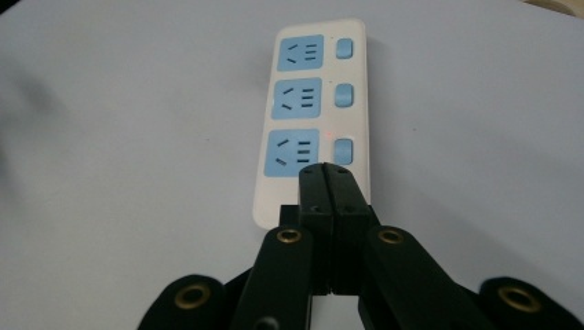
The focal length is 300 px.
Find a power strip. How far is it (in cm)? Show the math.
Location: (317, 113)
Edges: (265, 124), (367, 122)
Apparent size = √((367 − 265)² + (124 − 122)²) = 102 px
Physical size ≈ 6.8 cm
Distance = focal length × physical size ÷ apparent size = 300 × 6.8 ÷ 102 = 20.0 cm
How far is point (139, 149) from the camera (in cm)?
26.1
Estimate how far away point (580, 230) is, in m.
0.162
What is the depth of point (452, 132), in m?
0.204
